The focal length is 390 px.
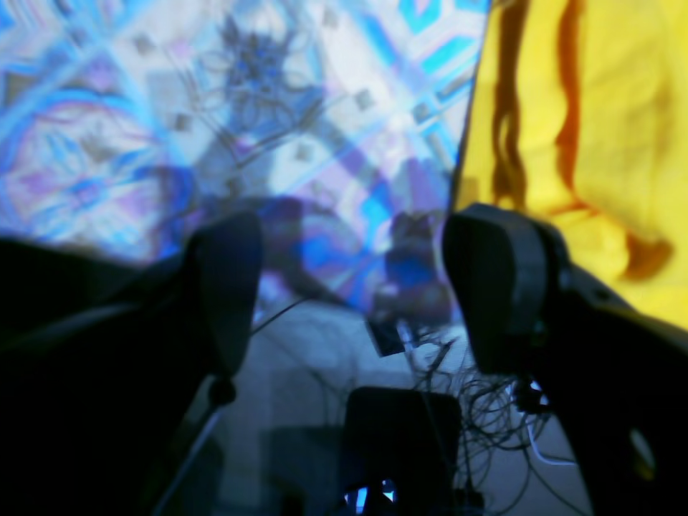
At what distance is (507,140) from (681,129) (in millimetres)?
66

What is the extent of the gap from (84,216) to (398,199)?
144 mm

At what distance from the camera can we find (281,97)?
160 millimetres

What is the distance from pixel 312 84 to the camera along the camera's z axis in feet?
0.515

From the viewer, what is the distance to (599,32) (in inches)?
5.32

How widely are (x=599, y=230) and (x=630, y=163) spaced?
2.8 centimetres

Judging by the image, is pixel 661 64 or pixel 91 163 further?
pixel 91 163

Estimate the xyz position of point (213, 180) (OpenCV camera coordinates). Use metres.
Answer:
(-0.056, -0.033, 0.173)

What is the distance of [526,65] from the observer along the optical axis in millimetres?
142

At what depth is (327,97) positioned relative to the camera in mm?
157

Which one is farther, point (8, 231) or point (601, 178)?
point (8, 231)

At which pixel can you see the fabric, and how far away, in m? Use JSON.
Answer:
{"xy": [661, 143], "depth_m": 0.140}

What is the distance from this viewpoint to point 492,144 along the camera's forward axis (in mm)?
150

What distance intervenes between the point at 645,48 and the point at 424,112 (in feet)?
0.274

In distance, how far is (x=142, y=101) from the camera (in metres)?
0.171

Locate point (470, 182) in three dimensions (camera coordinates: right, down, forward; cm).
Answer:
(5.1, -3.1, 15.4)

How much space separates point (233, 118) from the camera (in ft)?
0.544
